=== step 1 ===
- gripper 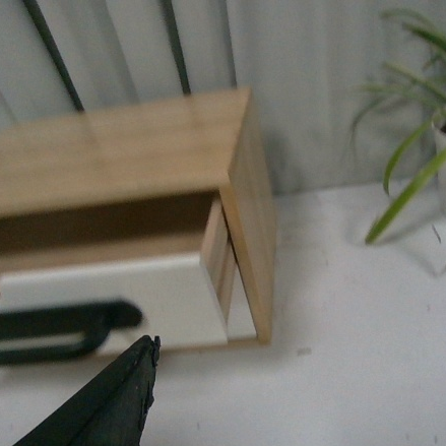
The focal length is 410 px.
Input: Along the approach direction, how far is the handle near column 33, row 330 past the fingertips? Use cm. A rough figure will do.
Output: 13
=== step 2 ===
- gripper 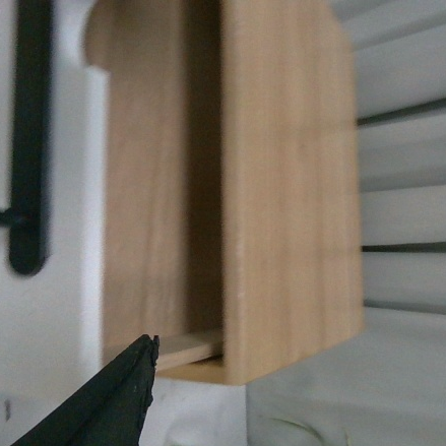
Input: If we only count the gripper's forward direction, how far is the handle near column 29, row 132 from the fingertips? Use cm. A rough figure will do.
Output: 10
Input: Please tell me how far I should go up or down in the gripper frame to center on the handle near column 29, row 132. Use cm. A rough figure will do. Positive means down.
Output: -3
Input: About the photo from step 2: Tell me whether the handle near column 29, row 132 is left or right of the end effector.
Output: left
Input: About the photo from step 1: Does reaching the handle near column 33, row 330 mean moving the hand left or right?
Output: left
